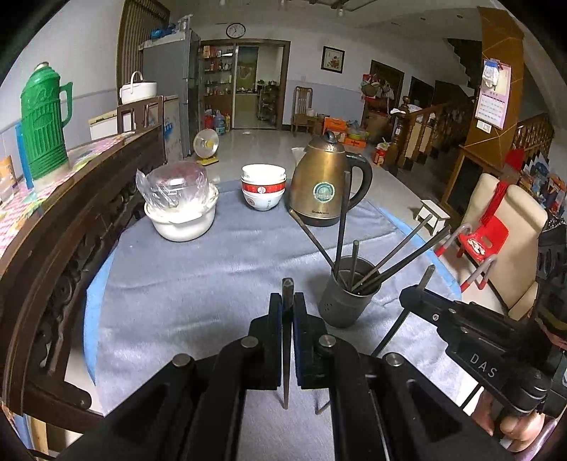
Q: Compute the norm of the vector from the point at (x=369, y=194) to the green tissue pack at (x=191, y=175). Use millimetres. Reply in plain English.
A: The camera can't see the green tissue pack from here.
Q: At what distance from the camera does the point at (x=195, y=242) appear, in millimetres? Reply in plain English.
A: It's about 477 mm away.
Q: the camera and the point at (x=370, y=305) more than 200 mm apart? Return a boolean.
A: true
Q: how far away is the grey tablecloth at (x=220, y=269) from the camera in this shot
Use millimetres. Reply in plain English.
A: I'd say 425 mm.
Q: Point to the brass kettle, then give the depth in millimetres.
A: (x=324, y=187), 497 mm
